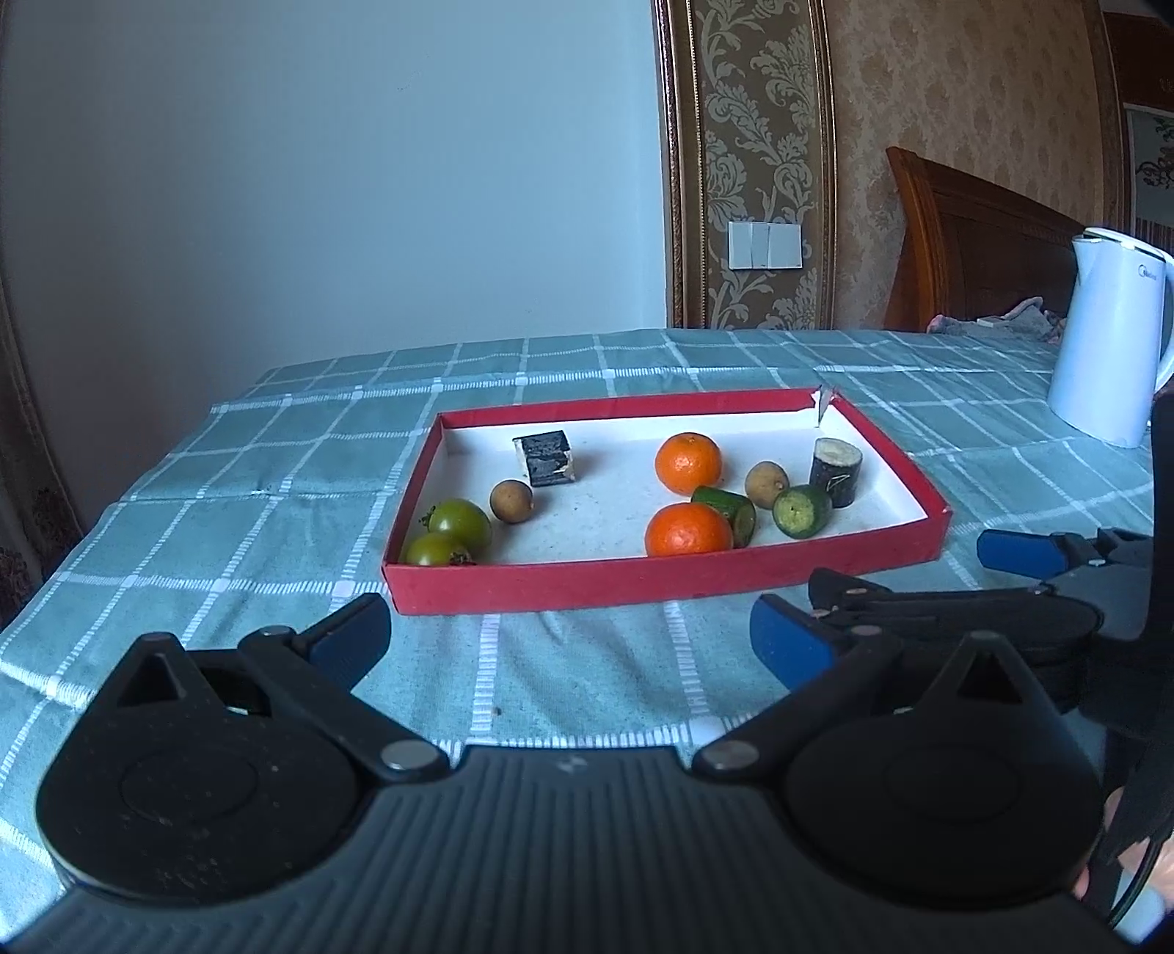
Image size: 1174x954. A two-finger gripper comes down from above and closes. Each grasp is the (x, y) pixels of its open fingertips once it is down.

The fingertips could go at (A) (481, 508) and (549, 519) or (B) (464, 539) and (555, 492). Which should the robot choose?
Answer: A

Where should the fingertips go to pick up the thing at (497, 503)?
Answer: [[481, 505], [547, 528]]

